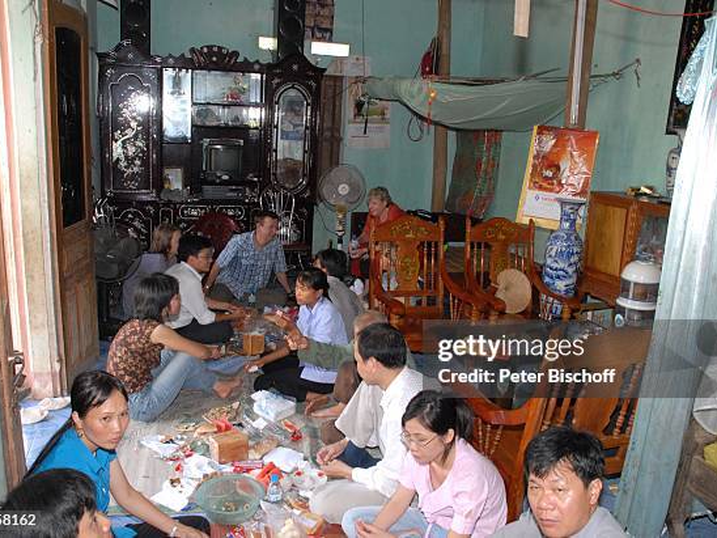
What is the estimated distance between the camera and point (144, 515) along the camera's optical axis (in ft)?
7.68

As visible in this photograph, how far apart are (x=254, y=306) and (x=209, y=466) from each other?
2.45 metres

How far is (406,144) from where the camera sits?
8149 millimetres

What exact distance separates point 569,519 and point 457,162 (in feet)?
21.9

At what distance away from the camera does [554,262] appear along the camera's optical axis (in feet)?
14.4

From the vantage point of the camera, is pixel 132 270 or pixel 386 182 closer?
pixel 132 270

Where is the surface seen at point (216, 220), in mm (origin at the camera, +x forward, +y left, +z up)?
(6763, 1515, 517)

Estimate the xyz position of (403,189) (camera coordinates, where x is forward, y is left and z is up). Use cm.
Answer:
(827, -59, 104)

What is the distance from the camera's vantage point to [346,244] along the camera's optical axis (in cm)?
805

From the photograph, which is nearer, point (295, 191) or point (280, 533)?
point (280, 533)

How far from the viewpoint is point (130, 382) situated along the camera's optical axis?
11.8 feet

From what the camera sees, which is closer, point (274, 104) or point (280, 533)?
point (280, 533)

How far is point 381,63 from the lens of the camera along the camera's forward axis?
787cm

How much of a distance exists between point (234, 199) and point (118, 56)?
1.88 metres

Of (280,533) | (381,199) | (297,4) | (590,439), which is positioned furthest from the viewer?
(297,4)

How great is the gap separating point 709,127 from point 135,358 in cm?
300

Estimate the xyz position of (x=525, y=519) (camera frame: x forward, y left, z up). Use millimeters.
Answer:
(2067, -541, -810)

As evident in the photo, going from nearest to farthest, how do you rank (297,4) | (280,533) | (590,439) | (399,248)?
(590,439), (280,533), (399,248), (297,4)

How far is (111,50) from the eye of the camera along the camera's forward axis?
21.4 feet

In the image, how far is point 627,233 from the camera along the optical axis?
4316 mm

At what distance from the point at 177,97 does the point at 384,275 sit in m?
3.65

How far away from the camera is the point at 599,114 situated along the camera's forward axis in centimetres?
575

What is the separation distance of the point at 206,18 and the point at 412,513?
6.43 metres
